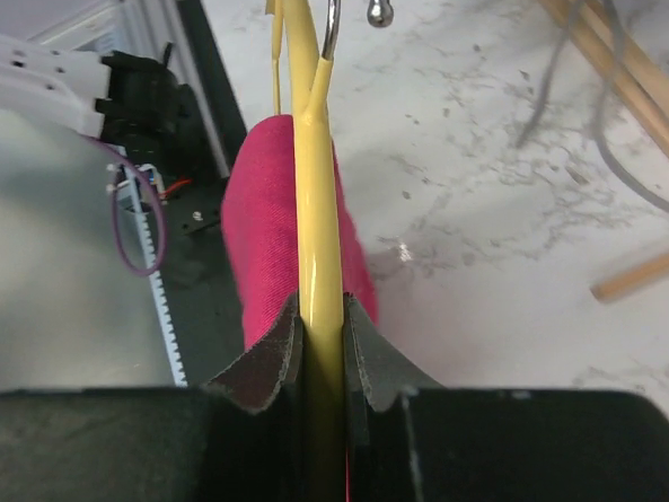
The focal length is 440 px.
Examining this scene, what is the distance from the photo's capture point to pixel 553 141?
1.478 ft

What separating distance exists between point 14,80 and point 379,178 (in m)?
0.343

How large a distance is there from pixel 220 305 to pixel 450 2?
1.452 feet

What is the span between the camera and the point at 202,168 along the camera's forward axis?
0.522 metres

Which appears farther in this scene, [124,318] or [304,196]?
[124,318]

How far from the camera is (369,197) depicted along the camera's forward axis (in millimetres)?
481

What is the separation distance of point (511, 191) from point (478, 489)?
45.8 cm

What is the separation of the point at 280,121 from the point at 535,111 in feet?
1.071

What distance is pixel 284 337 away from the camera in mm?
104

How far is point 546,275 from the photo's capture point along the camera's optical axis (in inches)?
16.60

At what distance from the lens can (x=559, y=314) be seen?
0.411 metres

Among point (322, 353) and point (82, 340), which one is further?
point (82, 340)

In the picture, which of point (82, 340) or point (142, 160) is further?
point (82, 340)

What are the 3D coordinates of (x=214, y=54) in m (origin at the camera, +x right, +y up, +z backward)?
(-0.160, 0.262, -0.582)

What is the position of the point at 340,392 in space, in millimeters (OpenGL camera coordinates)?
(1, -34, -106)

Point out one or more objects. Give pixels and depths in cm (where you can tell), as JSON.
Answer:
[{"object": "metal hook", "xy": [334, 9]}, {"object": "yellow bar", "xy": [317, 235], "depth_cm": 12.2}]

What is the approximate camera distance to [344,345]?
10.5 centimetres

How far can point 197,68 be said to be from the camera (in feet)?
1.911
